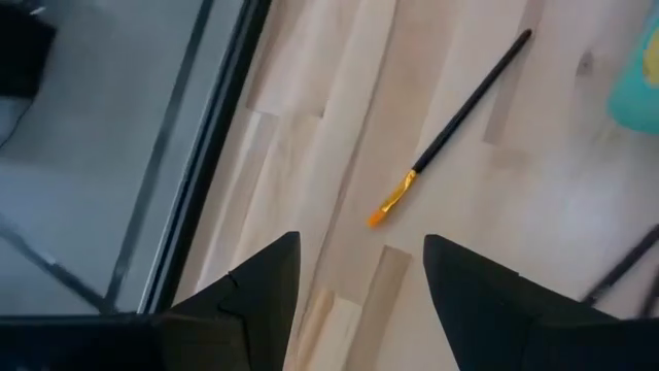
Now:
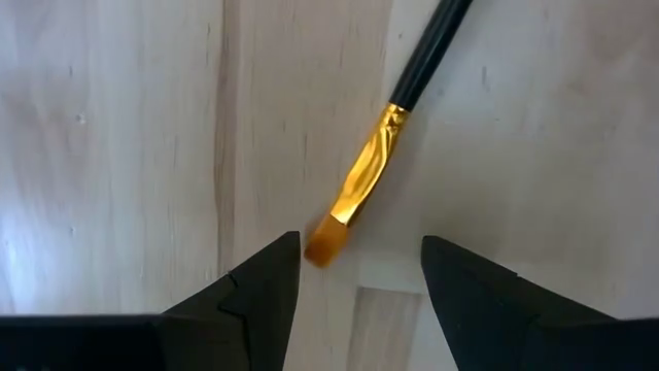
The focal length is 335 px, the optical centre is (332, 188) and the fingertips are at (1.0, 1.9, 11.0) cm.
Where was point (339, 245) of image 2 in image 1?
[381, 221]
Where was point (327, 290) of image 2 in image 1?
[369, 243]
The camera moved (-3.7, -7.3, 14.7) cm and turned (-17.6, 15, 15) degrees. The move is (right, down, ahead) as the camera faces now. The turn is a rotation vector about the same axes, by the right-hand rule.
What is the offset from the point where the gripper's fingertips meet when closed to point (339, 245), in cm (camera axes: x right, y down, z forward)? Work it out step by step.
Match in image 1: (381, 221)
Lens distortion: small
Corrected for the turn = (381, 221) rotated by (17.6, -15, -15) degrees = (286, 115)
Disparity in y = 115 - 245 = -130 px
Pixels from centre = 115 - 188 = -73 px
Depth = (focal length * move down - pixels from centre * move ahead) / disparity = (335 * (-7.3) - (-73) * 14.7) / (-130) = (-2445.5 - (-1073.1)) / (-130) = -1372.4 / (-130) = 10.6 cm
Right of the camera = (x - centre x) * depth / focal length = (339 - 332) * 10.6 / 335 = 0.2 cm
Down from the camera = (y - centre y) * depth / focal length = (245 - 188) * 10.6 / 335 = 1.8 cm
From the fingertips = (right, down, depth) - fingertips = (0.2, 1.8, 10.6) - (1.0, 1.9, 11.0) = (-0.8, -0.1, -0.4) cm
Would closing now pinch that exact spot? yes
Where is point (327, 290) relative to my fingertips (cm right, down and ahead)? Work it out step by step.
Match in image 1: (369, 243)
Lens distortion: small
Corrected for the turn = (369, 243) rotated by (17.6, -15, -15) degrees = (280, 140)
Disparity in y = 140 - 290 = -150 px
Pixels from centre = 140 - 188 = -48 px
Depth = (focal length * move down - pixels from centre * move ahead) / disparity = (335 * (-7.3) - (-48) * 14.7) / (-150) = (-2445.5 - (-705.6)) / (-150) = -1739.9 / (-150) = 11.6 cm
Right of the camera = (x - centre x) * depth / focal length = (327 - 332) * 11.6 / 335 = -0.2 cm
Down from the camera = (y - centre y) * depth / focal length = (290 - 188) * 11.6 / 335 = 3.5 cm
From the fingertips = (right, down, depth) - fingertips = (-0.2, 3.5, 11.6) - (1.0, 1.9, 11.0) = (-1.2, 1.6, 0.6) cm
Would closing now pinch that exact spot? maybe
